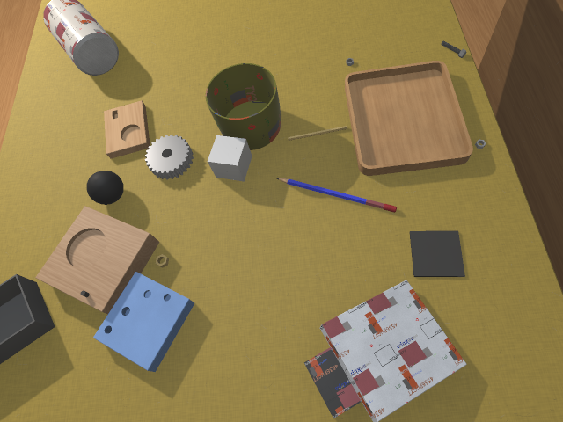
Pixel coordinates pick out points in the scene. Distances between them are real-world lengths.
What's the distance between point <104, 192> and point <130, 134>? 10.8 cm.
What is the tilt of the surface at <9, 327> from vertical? 90°.
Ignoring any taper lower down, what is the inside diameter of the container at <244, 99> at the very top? 8.3 cm.
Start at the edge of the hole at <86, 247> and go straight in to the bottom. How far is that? 0.6 cm.
